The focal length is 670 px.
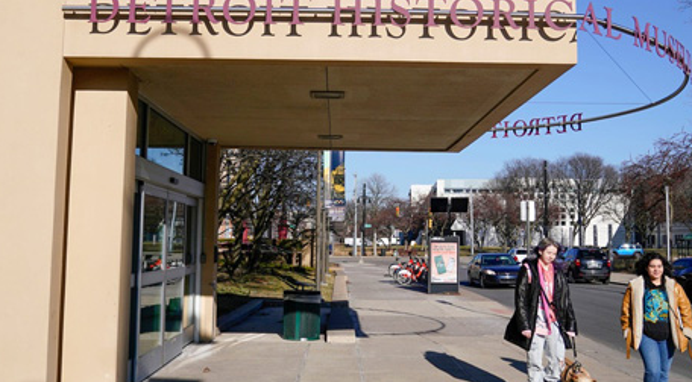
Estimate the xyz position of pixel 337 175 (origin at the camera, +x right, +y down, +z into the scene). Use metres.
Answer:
(-0.43, -0.81, 34.05)

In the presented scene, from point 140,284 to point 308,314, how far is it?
4.24 metres

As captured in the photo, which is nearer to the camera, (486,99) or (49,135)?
(49,135)

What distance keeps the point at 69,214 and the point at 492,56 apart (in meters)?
4.42

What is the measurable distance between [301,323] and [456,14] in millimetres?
6604

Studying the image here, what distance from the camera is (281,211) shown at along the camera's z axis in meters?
32.0

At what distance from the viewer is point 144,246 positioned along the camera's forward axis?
7.98 m

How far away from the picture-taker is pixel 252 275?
26565mm

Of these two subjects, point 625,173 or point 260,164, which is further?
point 625,173

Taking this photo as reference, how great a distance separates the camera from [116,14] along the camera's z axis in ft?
20.8

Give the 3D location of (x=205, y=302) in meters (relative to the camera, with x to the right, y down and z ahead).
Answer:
(-2.35, 1.86, 11.25)

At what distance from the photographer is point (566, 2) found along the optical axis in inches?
262

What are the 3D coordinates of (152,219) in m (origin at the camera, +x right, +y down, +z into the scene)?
(-2.41, 0.35, 8.36)

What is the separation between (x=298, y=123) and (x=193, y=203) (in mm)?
2280

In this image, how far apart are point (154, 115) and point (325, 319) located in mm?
7959

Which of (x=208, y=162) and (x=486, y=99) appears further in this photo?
(x=208, y=162)

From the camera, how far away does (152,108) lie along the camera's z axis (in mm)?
8443

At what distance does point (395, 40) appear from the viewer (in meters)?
6.57

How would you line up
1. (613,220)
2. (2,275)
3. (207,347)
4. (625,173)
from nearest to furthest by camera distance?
(2,275) → (207,347) → (625,173) → (613,220)

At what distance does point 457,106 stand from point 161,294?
15.1 ft

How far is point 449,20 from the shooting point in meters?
6.60

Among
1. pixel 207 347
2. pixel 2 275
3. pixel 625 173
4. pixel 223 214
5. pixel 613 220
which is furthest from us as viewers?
pixel 613 220

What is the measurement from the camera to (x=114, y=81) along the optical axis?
6.74 metres
